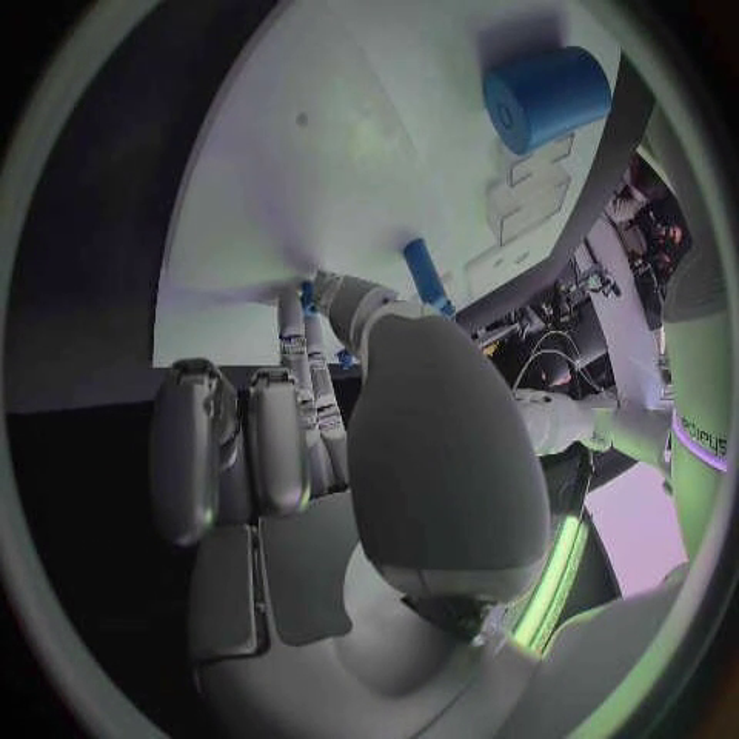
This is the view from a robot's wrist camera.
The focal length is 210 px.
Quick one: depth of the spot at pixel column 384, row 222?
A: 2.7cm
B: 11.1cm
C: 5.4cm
B
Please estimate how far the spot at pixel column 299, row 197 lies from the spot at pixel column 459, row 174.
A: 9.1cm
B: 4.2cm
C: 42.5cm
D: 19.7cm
A
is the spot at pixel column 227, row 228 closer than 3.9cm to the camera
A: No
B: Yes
A
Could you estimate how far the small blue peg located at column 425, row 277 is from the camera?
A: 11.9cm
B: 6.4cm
A
